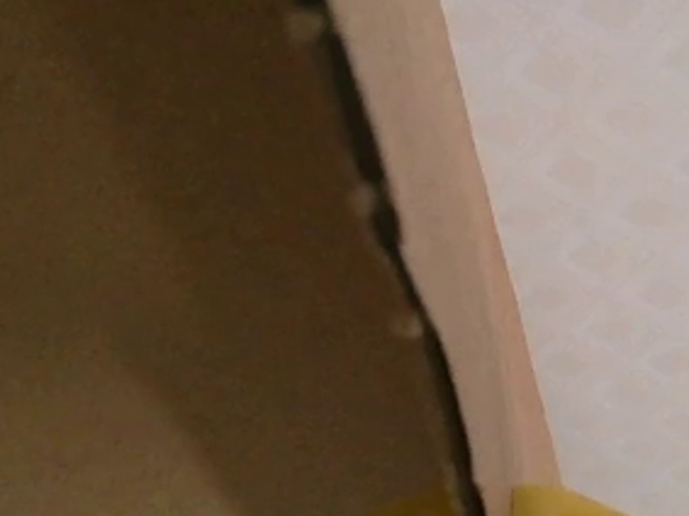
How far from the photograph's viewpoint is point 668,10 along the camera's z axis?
16.66 inches

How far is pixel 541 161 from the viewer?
0.507 metres

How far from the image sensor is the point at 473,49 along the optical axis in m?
0.474

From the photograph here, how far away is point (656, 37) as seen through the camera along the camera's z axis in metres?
0.434

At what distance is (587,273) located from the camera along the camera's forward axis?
0.556 m

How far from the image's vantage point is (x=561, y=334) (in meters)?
0.600

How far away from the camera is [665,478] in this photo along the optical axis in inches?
26.59

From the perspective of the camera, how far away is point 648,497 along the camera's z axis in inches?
27.52

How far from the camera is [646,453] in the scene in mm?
663
